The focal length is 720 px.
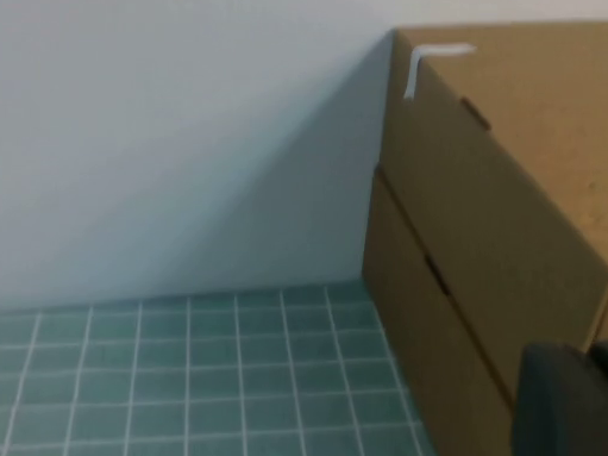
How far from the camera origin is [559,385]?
0.316ft

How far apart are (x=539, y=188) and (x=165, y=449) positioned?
363 millimetres

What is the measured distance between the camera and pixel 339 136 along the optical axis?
64.6 cm

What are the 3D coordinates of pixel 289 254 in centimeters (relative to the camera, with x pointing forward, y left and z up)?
(71.8, 1.4, -2.6)

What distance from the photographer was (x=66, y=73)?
0.574 metres

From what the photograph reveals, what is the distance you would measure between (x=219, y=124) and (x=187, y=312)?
8.00 inches

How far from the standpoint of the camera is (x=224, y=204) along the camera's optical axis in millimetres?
670

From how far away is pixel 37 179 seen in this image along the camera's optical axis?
0.624m

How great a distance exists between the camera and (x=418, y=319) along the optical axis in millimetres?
588

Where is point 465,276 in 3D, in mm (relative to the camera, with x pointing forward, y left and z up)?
(491, -110, -33)

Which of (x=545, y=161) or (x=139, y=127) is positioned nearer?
(x=545, y=161)

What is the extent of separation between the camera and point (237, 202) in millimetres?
671

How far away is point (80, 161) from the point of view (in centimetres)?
61.9

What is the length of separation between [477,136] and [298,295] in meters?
0.330

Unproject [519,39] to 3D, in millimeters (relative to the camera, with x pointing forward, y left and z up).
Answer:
(584, -172, 150)

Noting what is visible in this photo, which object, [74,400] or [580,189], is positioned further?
[74,400]

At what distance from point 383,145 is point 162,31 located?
0.213 meters

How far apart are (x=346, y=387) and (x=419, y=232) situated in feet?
0.541

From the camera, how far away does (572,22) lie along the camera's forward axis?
2.031ft

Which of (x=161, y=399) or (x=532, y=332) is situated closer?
(x=532, y=332)

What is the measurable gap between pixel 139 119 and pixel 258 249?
0.178m
